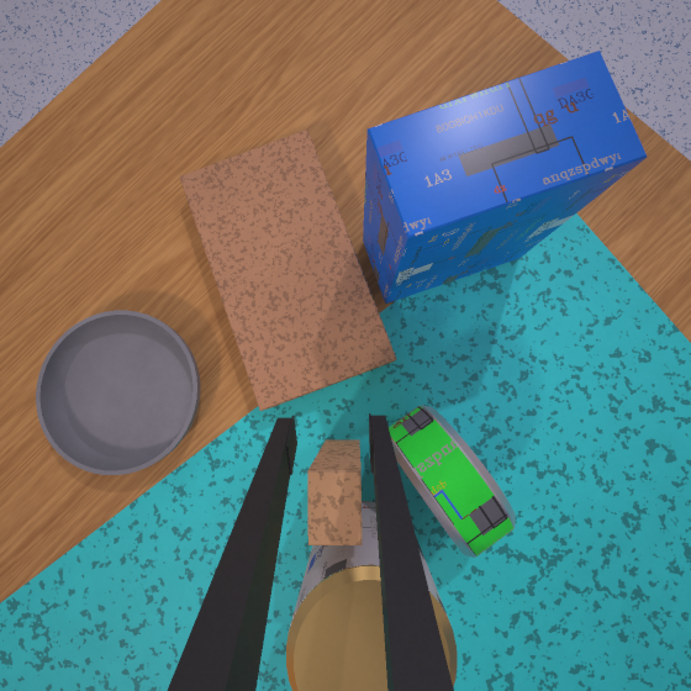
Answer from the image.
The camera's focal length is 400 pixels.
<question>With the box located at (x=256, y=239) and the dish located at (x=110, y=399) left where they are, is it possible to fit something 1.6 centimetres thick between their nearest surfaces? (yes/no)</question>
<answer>Yes</answer>
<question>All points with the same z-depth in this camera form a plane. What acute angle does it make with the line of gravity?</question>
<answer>84 deg</answer>
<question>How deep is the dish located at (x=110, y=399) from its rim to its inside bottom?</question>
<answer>1.5 centimetres</answer>
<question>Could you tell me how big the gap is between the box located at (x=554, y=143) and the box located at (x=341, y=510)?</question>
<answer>10.0 centimetres</answer>
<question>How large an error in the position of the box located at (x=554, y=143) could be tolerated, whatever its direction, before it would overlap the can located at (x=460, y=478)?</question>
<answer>7.4 centimetres</answer>
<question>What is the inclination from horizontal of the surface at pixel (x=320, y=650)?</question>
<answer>0 deg</answer>
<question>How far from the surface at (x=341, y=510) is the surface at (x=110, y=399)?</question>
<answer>20.5 centimetres</answer>
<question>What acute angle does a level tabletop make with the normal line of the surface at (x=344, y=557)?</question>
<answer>0 deg</answer>
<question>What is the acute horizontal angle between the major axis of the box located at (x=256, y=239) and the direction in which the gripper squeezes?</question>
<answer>71 deg</answer>
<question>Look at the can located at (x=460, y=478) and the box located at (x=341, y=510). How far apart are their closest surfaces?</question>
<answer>1.5 centimetres</answer>
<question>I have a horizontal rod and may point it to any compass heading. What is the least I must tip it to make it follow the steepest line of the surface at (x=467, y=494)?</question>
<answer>0 deg</answer>
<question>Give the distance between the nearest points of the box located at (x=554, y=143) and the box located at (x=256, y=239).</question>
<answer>0.9 centimetres</answer>
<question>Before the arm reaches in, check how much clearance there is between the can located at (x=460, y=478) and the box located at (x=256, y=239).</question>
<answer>3.5 centimetres</answer>
